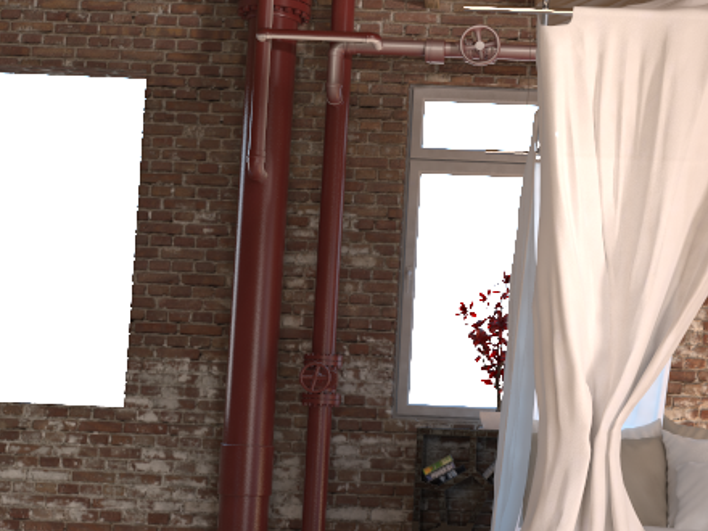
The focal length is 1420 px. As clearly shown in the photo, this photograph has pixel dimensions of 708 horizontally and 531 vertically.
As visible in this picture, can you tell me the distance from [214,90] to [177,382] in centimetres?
157

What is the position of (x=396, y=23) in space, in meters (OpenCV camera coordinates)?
(0.23, -1.30, 7.70)

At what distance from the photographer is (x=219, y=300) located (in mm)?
7657

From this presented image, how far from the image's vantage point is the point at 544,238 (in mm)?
4002

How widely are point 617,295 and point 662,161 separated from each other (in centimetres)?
40

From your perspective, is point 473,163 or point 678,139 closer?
point 678,139

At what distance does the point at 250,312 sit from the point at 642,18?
12.1 feet

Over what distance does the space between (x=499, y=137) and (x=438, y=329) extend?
3.56 feet

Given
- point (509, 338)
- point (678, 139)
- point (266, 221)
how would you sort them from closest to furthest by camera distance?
point (678, 139)
point (509, 338)
point (266, 221)

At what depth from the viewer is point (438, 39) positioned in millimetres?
7276

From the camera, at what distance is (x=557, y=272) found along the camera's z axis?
392 cm

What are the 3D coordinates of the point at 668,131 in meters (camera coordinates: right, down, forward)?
(0.88, -0.38, 3.94)

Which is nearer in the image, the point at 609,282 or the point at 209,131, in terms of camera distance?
the point at 609,282

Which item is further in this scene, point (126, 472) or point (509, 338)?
point (126, 472)

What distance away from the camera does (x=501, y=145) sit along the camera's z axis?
25.1 ft

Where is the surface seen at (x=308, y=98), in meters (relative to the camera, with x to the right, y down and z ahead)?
(-0.24, -0.89, 7.71)

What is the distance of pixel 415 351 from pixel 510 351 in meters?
1.66

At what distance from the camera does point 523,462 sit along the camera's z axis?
565 centimetres

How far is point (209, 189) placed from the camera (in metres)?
7.72

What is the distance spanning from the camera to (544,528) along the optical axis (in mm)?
3876

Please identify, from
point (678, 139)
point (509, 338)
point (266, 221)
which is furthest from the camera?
point (266, 221)

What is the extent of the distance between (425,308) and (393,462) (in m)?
0.84

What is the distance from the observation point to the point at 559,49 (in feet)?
13.1
